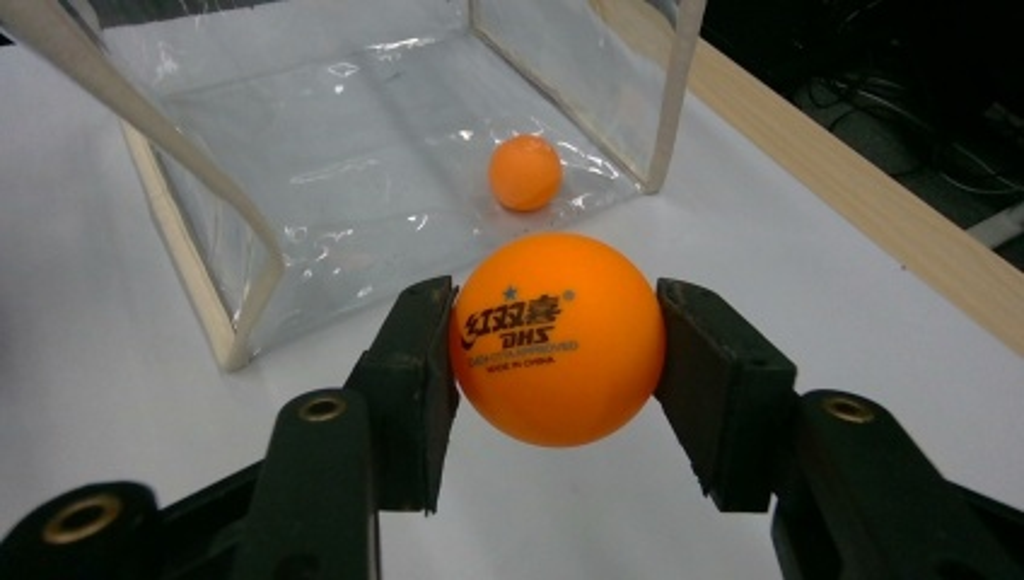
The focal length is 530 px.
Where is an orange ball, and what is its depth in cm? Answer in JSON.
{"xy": [556, 332], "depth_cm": 6.9}
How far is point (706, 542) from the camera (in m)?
0.202
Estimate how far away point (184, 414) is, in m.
0.212
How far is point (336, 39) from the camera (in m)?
0.368
